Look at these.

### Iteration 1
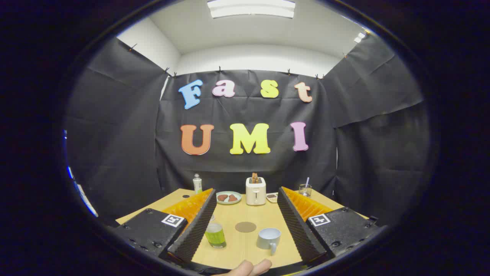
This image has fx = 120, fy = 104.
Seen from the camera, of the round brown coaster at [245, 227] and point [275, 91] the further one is point [275, 91].

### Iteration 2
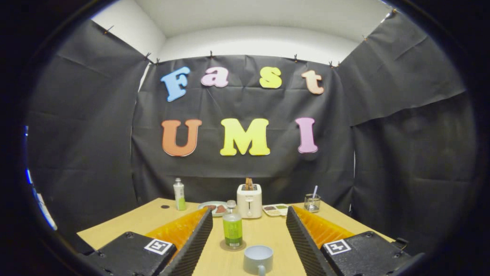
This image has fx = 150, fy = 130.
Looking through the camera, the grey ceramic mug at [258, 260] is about 24 centimetres away.
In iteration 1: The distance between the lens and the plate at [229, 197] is 78 centimetres.
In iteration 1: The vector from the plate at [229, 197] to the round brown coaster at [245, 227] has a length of 38 centimetres.
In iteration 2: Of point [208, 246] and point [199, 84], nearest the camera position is point [208, 246].
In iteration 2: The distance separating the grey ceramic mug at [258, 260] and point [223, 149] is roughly 85 centimetres.
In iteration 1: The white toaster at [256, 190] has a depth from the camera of 67 centimetres.
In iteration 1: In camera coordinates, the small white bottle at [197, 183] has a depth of 74 centimetres.
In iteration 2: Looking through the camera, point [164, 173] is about 95 centimetres away.
